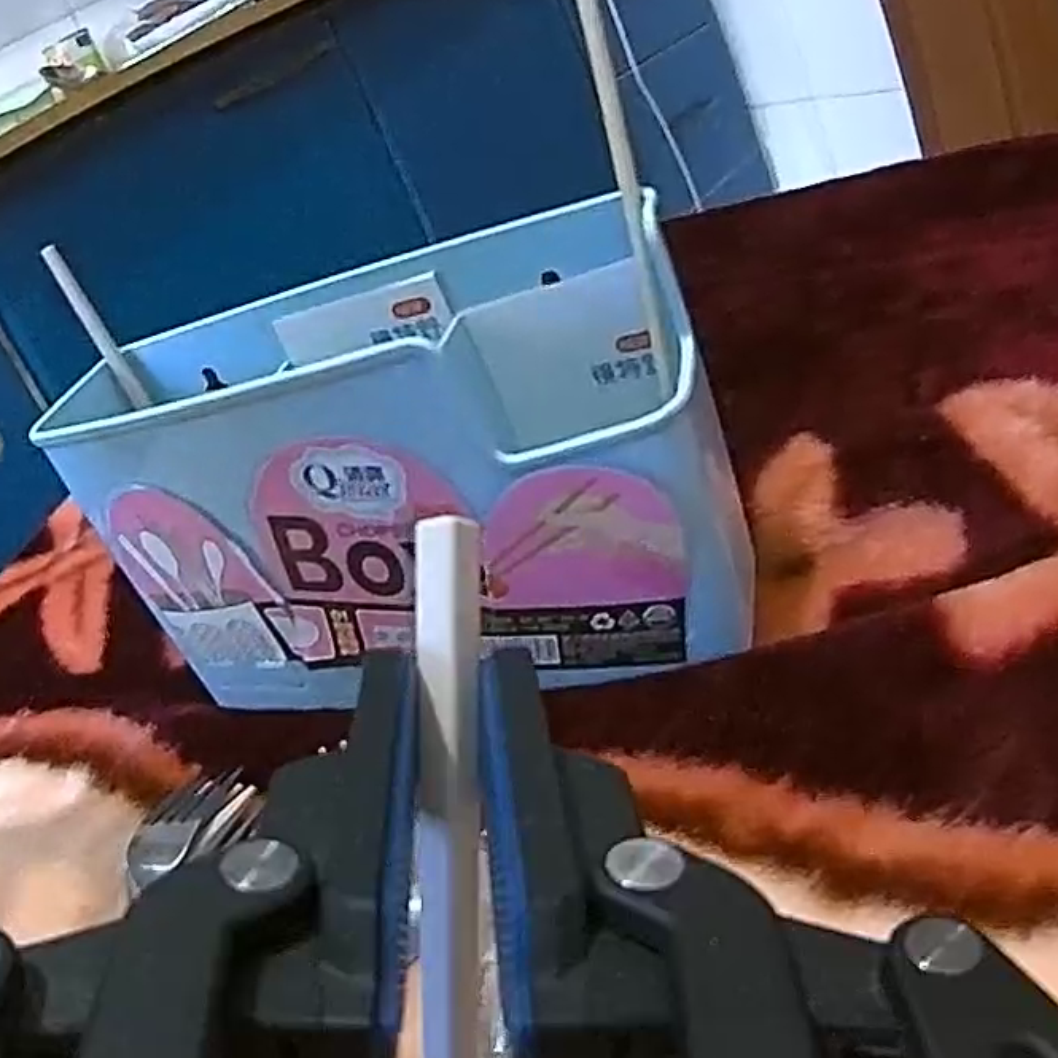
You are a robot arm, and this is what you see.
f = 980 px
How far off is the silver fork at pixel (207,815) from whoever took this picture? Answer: 264 millimeters
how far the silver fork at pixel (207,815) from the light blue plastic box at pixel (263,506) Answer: 94 millimeters
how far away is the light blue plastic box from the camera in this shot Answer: 258 millimeters
